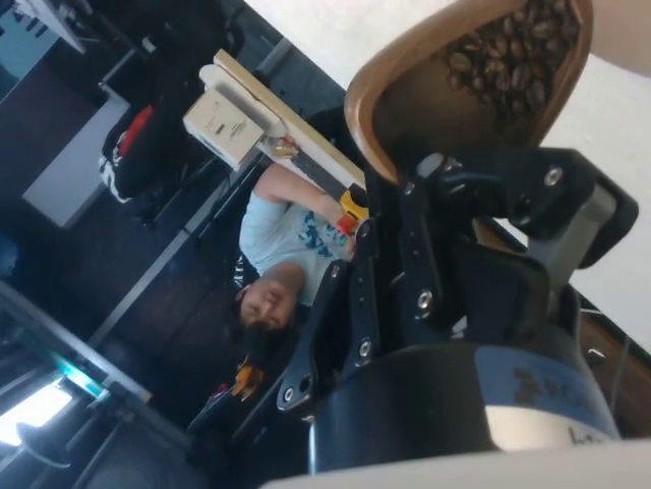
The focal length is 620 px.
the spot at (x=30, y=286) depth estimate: 3.888 meters
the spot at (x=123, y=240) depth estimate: 3.991 meters
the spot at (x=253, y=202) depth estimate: 1.920 meters
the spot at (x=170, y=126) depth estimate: 2.535 meters
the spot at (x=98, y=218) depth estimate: 3.930 meters
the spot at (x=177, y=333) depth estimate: 4.072 meters
